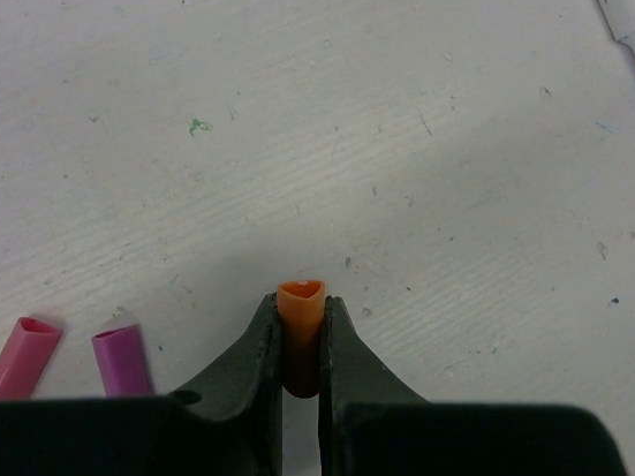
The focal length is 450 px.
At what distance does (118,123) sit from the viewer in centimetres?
15.1

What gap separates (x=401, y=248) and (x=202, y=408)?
0.107 m

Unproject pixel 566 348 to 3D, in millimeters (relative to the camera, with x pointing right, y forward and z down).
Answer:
(95, 167, 42)

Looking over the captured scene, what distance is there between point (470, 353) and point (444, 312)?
0.060 feet

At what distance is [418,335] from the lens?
161 millimetres

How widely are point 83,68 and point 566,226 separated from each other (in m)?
0.181

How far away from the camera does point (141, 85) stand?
0.152 m

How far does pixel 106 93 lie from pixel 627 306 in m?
0.207

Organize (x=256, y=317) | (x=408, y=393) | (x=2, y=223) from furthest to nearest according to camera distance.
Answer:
(x=2, y=223)
(x=256, y=317)
(x=408, y=393)

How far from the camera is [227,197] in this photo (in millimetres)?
154

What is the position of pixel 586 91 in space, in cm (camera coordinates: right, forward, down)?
(10.5, 16.8, -5.7)

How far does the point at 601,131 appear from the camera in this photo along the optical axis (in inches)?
6.64

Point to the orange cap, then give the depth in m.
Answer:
[300, 307], 0.121 m

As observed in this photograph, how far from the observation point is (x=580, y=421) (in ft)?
0.107

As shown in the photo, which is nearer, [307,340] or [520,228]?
[307,340]

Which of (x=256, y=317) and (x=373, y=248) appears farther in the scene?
(x=373, y=248)

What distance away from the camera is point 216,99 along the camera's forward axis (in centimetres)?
15.4

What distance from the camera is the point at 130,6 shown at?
0.496 ft

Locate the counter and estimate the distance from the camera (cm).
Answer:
[425, 181], 16.2 cm
